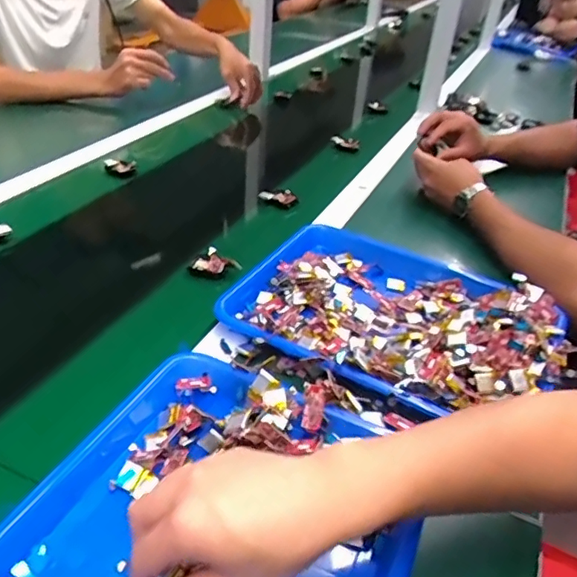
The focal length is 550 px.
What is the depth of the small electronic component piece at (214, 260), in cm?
68.9
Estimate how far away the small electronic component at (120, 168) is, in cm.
91.4
